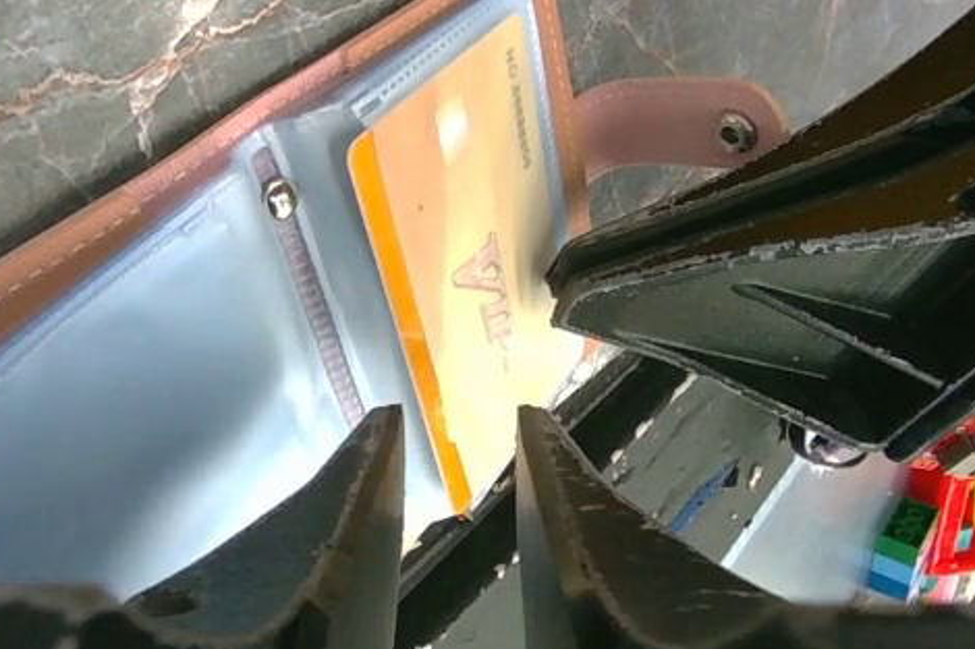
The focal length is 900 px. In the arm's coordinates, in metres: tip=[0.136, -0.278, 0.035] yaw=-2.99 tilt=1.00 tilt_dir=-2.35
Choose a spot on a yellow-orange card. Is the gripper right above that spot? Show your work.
Yellow-orange card: at (453, 175)
Spot straight below the gripper: (365, 394)
Error right in the image ≈ 0.021 m
Error up in the image ≈ 0.037 m
Image right, in the arm's axes = (cos(yaw), sin(yaw)) = (cos(-2.99), sin(-2.99)) = (-0.989, -0.151)
Image up, in the arm's axes = (-sin(yaw), cos(yaw)) = (0.151, -0.989)
Move = error right * image right + error up * image up = 0.021 * (-0.989, -0.151) + 0.037 * (0.151, -0.989) = (-0.015, -0.040) m
Target = tip + move = (0.136, -0.278) + (-0.015, -0.040) = (0.121, -0.318) m
Distance to move = sqrt((-0.015)^2 + (-0.040)^2) = 0.043 m
Lined up (within 0.02 m)? 0.043 >= 0.02, so no
